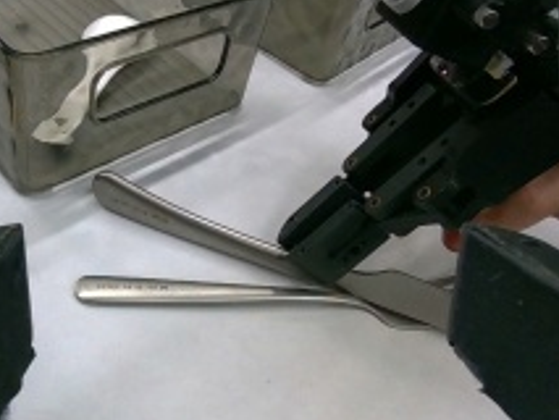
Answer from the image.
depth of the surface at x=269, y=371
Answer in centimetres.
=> 22.9
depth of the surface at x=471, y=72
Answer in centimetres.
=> 20.7
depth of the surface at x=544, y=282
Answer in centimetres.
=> 8.2
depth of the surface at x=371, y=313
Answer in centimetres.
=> 26.4
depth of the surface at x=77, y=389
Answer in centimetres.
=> 19.9
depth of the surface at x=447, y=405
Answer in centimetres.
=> 24.4
